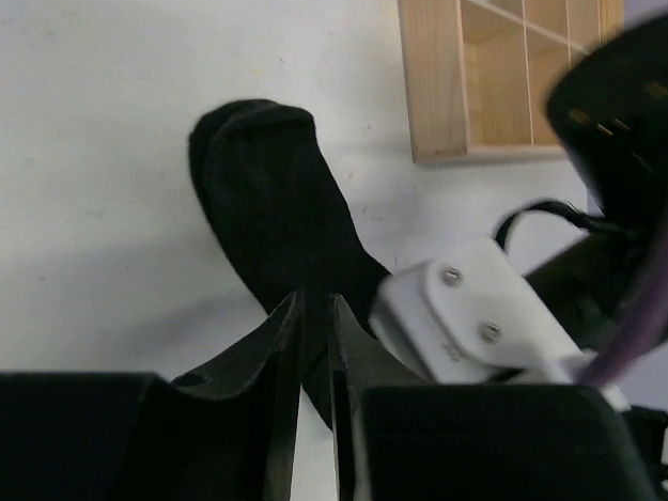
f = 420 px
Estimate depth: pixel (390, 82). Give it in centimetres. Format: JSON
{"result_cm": 32.1}
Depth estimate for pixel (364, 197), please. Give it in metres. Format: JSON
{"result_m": 0.303}
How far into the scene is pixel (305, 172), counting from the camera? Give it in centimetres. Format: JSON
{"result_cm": 26.4}
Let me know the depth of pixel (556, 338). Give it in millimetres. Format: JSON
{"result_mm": 117}
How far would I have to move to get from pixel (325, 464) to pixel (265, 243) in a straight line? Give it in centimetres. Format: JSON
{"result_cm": 15.7}
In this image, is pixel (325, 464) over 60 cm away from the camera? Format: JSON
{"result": false}
